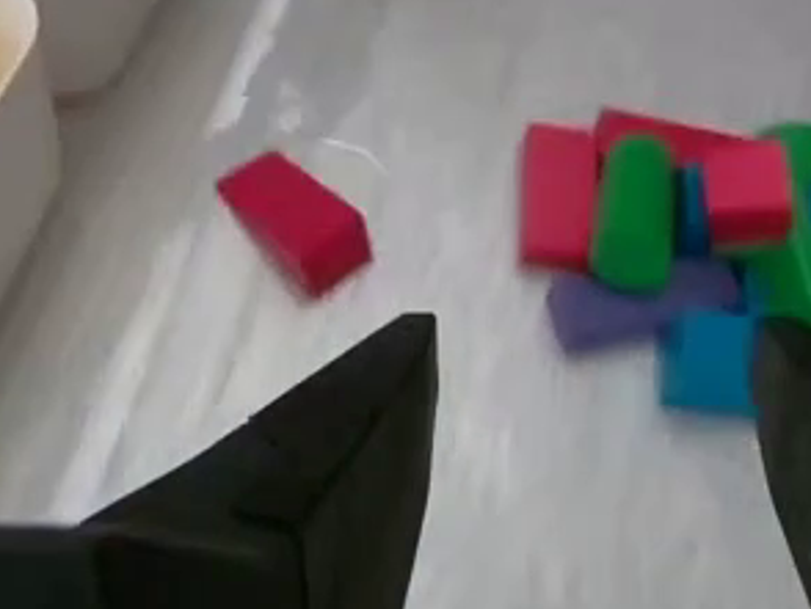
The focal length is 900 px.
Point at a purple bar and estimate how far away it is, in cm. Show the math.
Position in the image: (602, 318)
Edge pixels: (551, 315), (737, 293)
Size in the image = sqrt((737 - 551)^2 + (315 - 293)^2) = 187 px
Real size ≈ 7.5 cm
Distance from the camera = focal length * real size / size in the image = 900 * 7.5 / 187 = 36.1 cm
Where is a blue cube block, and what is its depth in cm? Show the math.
Position in the image: (707, 343)
Edge pixels: (706, 410), (709, 311)
Size in the image = sqrt((709 - 706)^2 + (410 - 311)^2) = 99 px
Real size ≈ 3.6 cm
Distance from the camera = focal length * real size / size in the image = 900 * 3.6 / 99 = 32.7 cm
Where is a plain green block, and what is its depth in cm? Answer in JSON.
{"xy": [633, 213], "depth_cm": 33.4}
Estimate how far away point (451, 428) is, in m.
0.322
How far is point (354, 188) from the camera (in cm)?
36.3
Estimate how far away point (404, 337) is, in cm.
9.8
